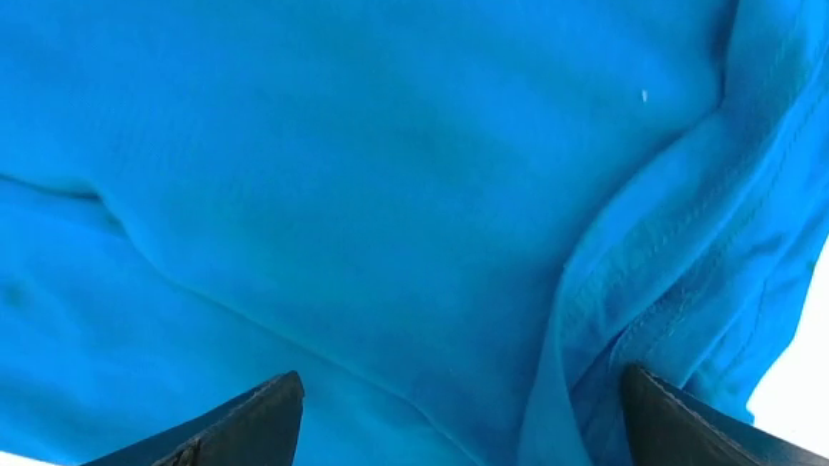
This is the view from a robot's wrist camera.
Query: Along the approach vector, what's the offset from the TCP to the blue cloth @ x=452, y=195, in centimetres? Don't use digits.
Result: three centimetres
